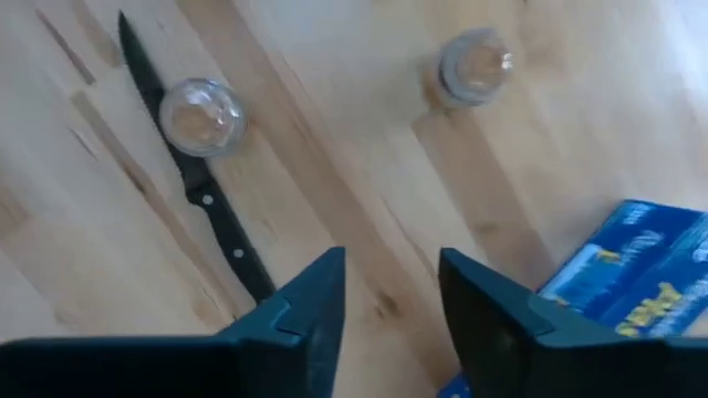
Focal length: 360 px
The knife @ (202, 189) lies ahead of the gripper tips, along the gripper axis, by 119 millimetres.
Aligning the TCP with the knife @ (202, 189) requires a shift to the left.
